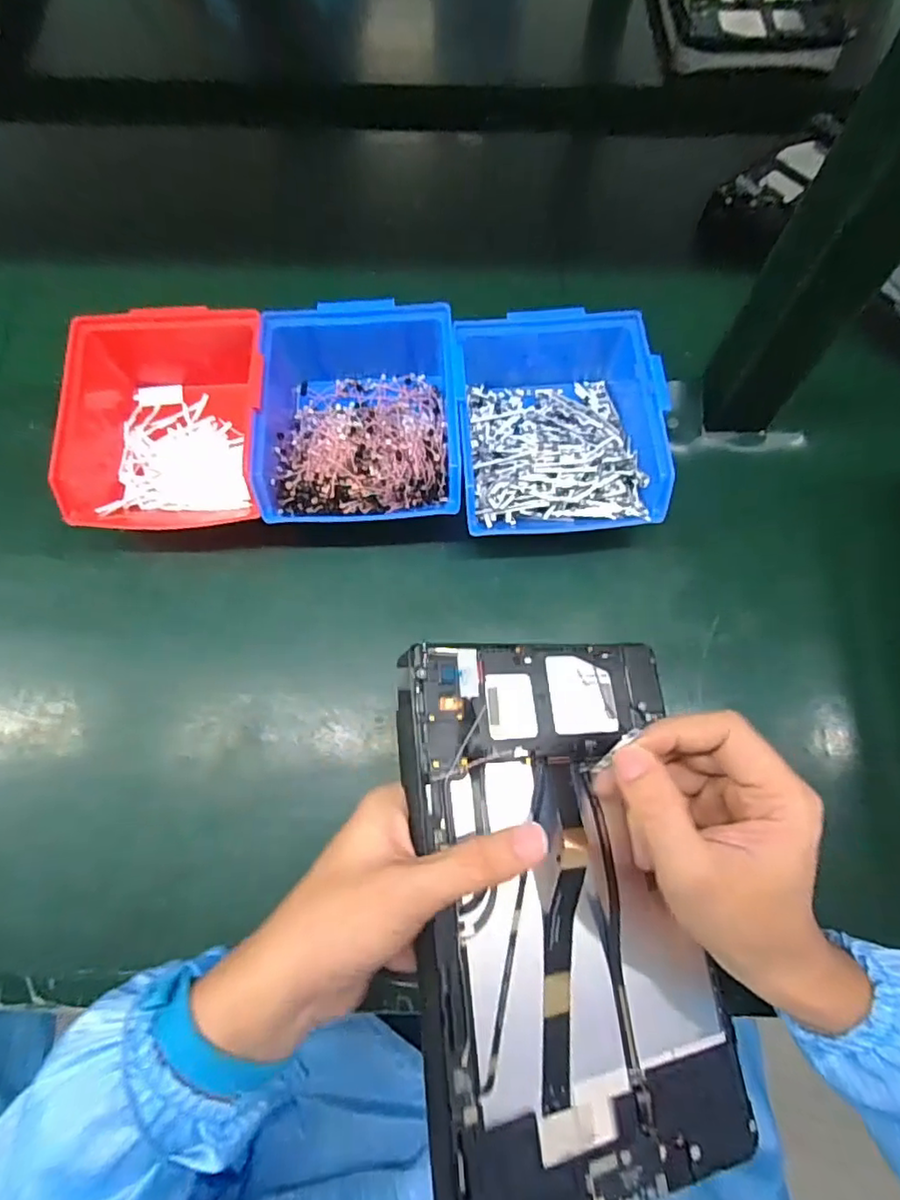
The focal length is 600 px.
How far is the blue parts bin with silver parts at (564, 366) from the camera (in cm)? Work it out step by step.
Endpoints: (564, 310), (564, 534)
Real size ≈ 14.7 cm
Size in the image = 534 − 310 = 224 px
Distance = focal length × real size ÷ size in the image = 600 × 14.7 ÷ 224 = 39.4 cm
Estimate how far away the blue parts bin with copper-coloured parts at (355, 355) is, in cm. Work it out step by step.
Endpoints: (355, 302), (355, 521)
Real size ≈ 14.4 cm
Size in the image = 521 − 302 = 219 px
Distance = focal length × real size ÷ size in the image = 600 × 14.4 ÷ 219 = 39.5 cm
